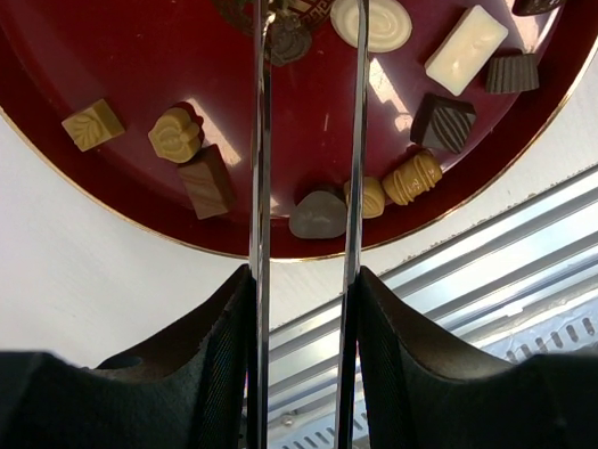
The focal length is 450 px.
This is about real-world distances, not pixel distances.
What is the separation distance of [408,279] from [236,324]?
0.204 meters

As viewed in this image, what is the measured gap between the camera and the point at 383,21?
204mm

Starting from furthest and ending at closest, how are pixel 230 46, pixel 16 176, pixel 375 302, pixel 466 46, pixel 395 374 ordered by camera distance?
pixel 16 176, pixel 230 46, pixel 466 46, pixel 375 302, pixel 395 374

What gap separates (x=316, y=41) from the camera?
221mm

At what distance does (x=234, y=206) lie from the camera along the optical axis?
26.6 cm

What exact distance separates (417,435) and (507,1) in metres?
0.214

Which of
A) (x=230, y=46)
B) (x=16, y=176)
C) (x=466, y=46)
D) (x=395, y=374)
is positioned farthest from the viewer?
(x=16, y=176)

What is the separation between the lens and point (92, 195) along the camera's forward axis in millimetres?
242

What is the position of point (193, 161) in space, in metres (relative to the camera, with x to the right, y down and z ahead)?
(-0.057, -0.034, 0.243)

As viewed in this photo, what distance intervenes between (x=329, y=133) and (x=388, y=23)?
2.50 inches

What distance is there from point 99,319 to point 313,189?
0.612 feet

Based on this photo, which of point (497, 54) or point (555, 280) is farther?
point (555, 280)

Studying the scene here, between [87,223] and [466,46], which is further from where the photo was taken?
[87,223]

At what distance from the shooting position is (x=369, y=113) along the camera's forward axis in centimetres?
23.7

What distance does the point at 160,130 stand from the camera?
0.232m

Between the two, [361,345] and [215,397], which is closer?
[215,397]

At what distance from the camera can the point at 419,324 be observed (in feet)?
0.312

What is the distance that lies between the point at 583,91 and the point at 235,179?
19.5 cm

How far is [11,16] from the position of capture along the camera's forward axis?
223 millimetres

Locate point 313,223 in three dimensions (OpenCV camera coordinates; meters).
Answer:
(0.008, 0.000, 0.250)

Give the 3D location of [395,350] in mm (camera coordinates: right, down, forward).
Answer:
(18, 23, 82)

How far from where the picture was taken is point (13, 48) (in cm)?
22.8

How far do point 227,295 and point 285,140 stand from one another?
0.145 m
